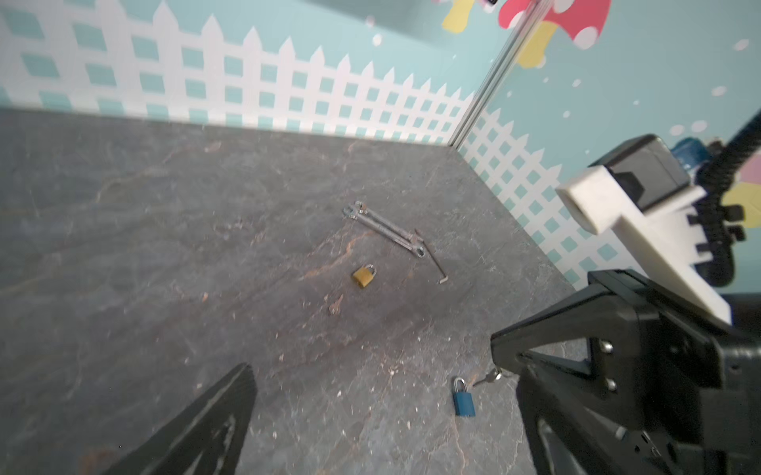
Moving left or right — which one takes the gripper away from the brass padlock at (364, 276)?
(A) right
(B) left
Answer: (A) right
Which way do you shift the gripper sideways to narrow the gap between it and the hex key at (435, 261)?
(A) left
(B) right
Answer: (B) right
